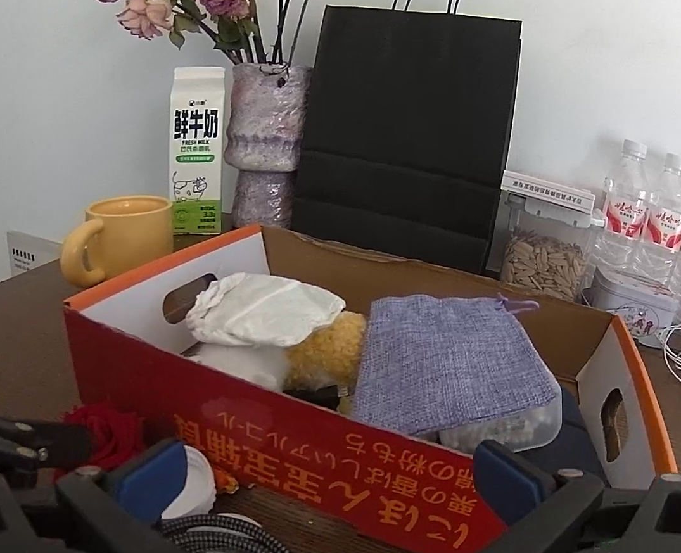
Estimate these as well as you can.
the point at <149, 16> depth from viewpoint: 0.495 m
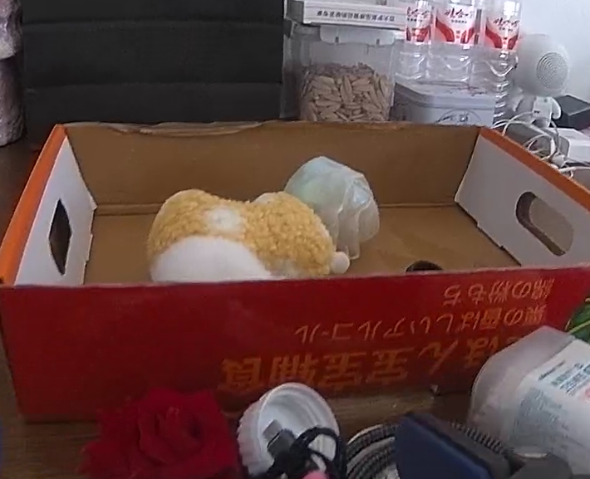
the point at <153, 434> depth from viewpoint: 0.201 m
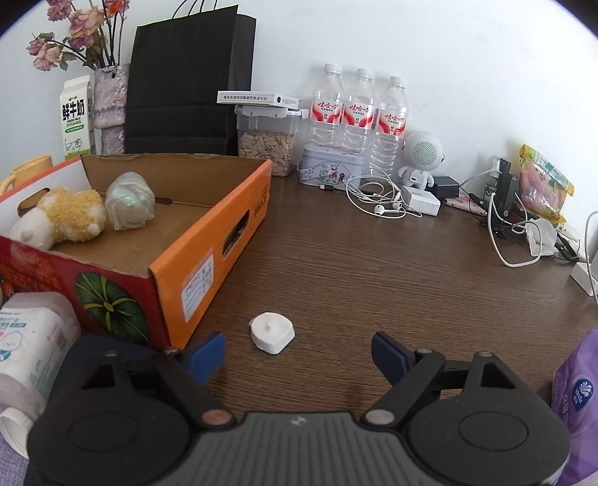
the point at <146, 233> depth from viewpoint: 0.268 m
